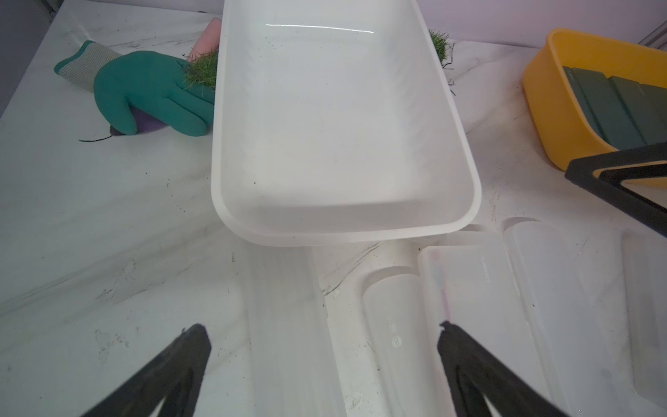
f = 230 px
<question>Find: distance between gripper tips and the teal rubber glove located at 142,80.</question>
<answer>~0.371 meters.</answer>
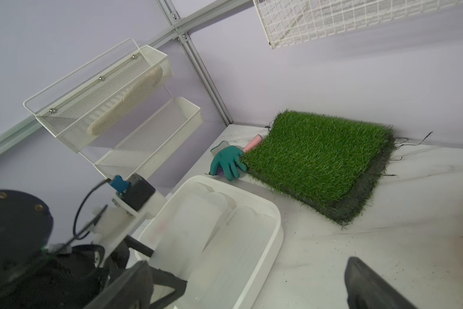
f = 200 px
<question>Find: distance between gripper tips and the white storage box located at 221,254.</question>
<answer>~0.395 meters.</answer>
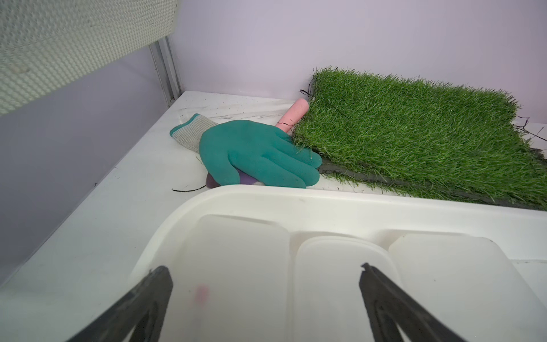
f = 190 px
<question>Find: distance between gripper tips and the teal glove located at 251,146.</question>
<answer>~0.181 meters.</answer>
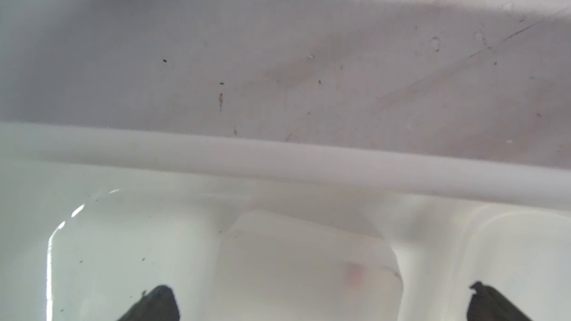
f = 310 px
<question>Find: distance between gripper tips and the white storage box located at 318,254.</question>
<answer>~0.041 meters.</answer>
